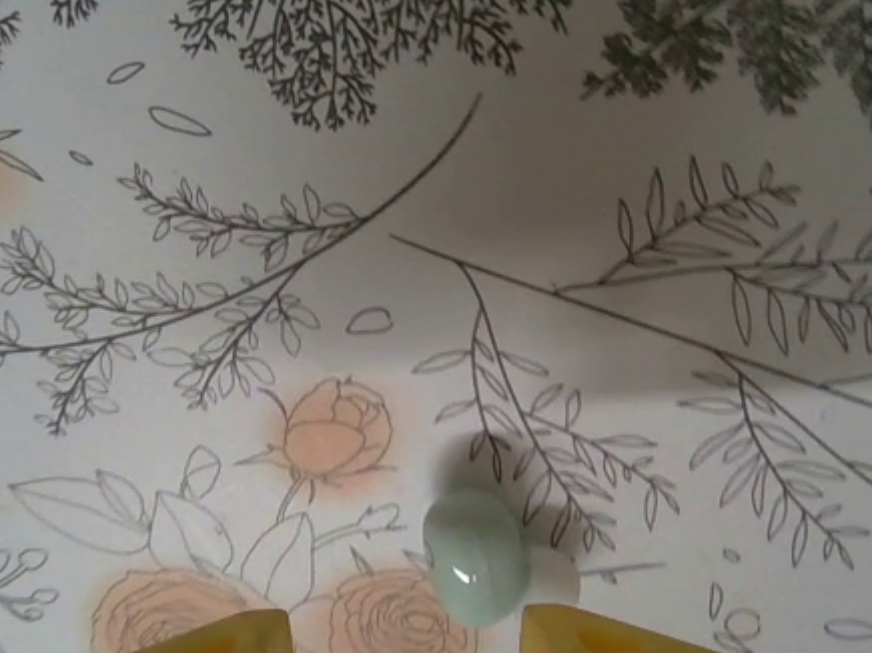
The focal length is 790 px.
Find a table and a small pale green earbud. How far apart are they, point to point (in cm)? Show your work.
Table: pixel (51, 107), depth ~ 11.1 cm
Small pale green earbud: pixel (476, 557), depth ~ 11.4 cm
Gap in the image plane ~ 8.9 cm
Depth gap = 11.4 - 11.1 = 0.3 cm
Straight-line distance = sqrt(gap in the image plane**2 + depth gap**2) = sqrt(8.9**2 + 0.3**2) = 8.9 cm
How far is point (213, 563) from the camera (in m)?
0.137
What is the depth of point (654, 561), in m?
0.125
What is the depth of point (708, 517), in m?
0.121
